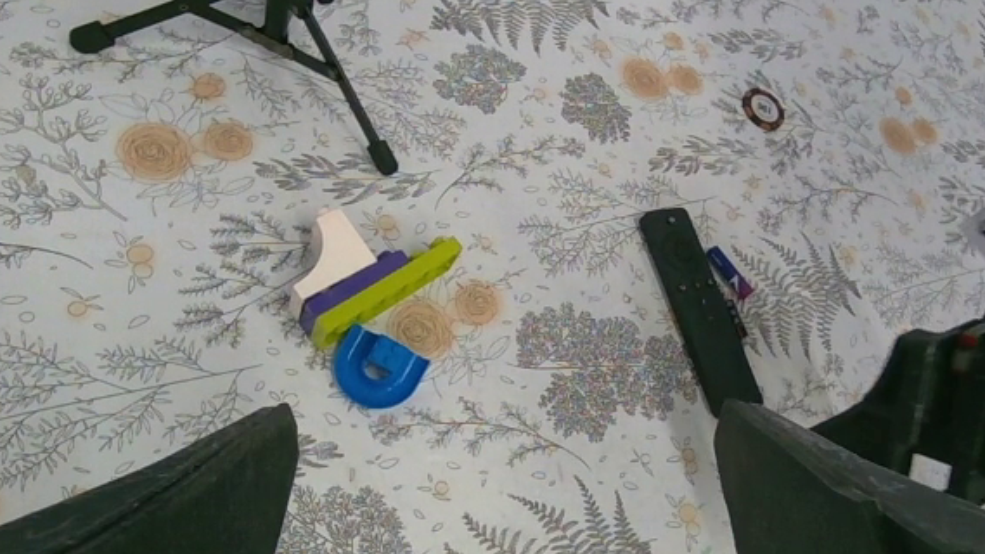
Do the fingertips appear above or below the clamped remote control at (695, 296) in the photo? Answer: The fingertips appear below the clamped remote control at (695, 296) in the photo.
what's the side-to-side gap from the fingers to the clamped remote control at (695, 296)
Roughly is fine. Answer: That's 12 cm right.
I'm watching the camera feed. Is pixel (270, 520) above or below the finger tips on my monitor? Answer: In the picture, pixel (270, 520) is below the finger tips.
